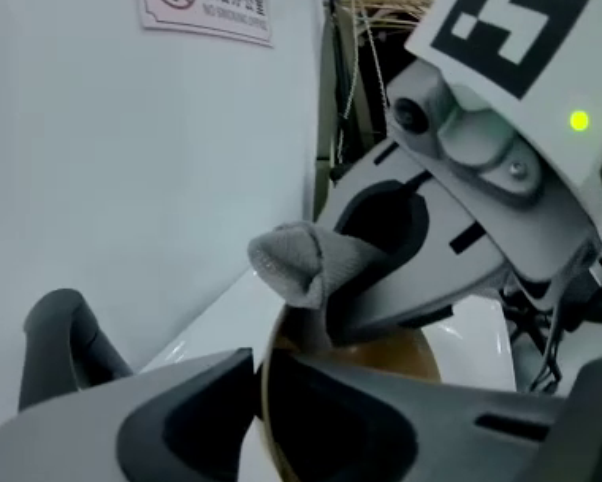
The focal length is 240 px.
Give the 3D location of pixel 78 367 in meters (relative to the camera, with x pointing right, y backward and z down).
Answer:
(-0.132, -0.098, 0.081)

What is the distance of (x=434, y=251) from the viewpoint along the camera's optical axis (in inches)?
3.47

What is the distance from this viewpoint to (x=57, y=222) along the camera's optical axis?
0.147 meters

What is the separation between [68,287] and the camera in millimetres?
163

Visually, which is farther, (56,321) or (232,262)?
(232,262)

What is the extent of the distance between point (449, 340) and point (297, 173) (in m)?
0.412

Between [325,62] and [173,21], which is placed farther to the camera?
[325,62]

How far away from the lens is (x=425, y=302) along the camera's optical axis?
0.085 m

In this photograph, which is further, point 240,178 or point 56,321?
point 240,178

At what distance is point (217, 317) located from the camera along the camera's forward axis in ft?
1.034

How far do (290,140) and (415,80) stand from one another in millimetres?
419

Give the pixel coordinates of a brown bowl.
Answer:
(395,355)

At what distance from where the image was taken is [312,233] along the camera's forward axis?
9.0cm

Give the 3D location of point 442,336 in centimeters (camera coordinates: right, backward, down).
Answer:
(20.5, -31.5, 13.5)

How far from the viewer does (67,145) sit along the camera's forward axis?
141 millimetres

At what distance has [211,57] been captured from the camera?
0.840ft

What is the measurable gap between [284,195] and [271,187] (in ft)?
0.165

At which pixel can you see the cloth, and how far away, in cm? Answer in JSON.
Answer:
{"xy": [300, 260], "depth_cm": 8.9}

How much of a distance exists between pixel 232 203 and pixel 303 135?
259 mm
